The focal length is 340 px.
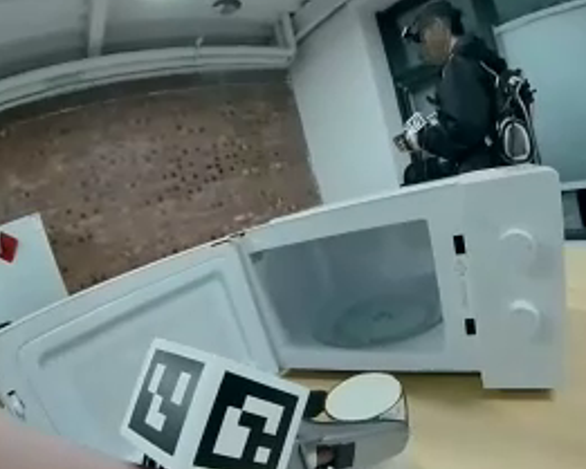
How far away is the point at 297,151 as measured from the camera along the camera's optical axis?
3709 millimetres

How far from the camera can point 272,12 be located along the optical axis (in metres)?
3.136

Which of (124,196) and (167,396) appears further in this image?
(124,196)

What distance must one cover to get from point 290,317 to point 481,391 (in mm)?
325

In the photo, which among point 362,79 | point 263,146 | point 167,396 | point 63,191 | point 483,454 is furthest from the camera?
point 263,146

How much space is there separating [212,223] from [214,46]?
1.655m

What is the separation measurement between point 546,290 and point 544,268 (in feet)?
0.078

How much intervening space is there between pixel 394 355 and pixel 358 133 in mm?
2991

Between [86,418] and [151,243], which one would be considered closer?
[86,418]

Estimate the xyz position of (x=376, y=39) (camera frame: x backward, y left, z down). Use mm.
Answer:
(-2913, -678, -1770)

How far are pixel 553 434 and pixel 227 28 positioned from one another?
3.721m

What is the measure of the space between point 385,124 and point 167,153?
74.00 inches

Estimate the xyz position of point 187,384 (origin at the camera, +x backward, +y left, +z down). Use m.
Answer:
(-0.163, 0.057, 0.075)

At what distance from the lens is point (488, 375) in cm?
33.0

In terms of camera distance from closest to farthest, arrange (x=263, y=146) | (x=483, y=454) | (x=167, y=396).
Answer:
(x=167, y=396) → (x=483, y=454) → (x=263, y=146)

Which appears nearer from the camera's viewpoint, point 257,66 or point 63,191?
point 63,191

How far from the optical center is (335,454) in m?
0.200

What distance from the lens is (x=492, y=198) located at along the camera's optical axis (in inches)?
11.80

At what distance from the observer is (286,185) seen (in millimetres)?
3600

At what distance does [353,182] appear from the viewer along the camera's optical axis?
3380mm

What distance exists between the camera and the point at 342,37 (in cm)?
302.4

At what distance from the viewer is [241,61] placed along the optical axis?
3147 mm

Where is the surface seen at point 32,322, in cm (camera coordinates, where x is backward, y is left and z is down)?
(-30.4, 26.8, 7.4)
